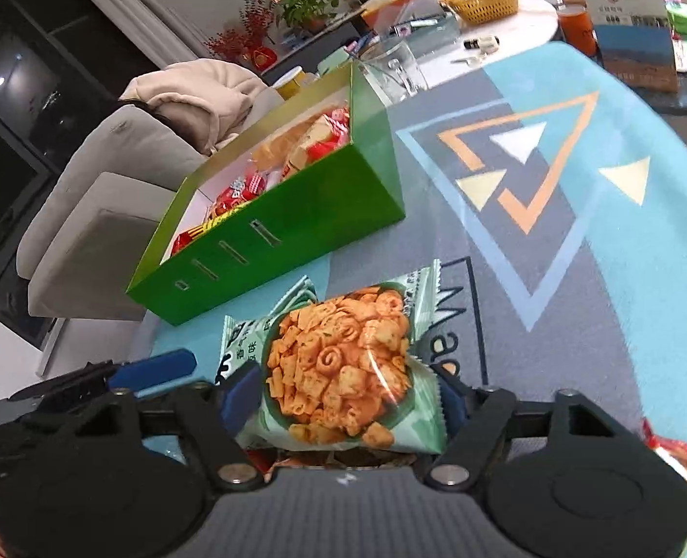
Find the distance between the patterned worktop at (583, 250) and the camera. Answer in a sentence.
I'd estimate 15.1 centimeters.
How far away from the viewer does the pale green snack packet at (340, 362) sit? Answer in a sentence.
The depth is 12.4 centimeters.
For this image, is the point at (127, 310) less than 60 centimeters away from the camera?
no
Okay, the point at (421, 408) versus the point at (242, 128): which one's closer to the camera? Answer in a sentence.
That's the point at (421, 408).
